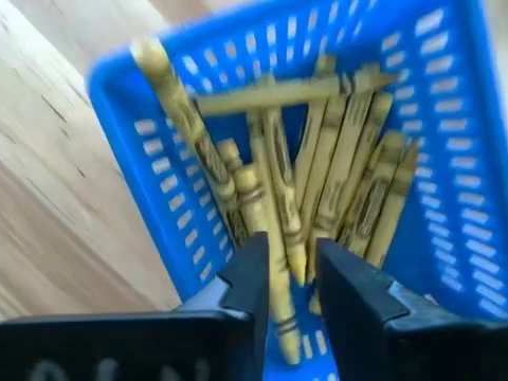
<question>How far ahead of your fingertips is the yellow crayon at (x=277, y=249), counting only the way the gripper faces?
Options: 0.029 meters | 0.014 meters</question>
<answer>0.014 meters</answer>
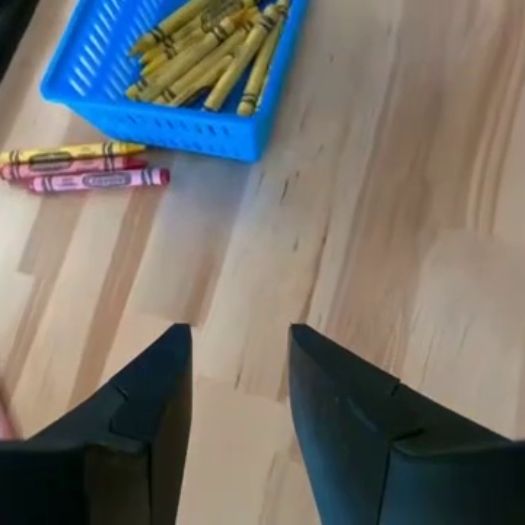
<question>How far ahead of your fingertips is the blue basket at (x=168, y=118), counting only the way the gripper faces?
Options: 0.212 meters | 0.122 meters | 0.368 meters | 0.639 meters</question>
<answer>0.122 meters</answer>
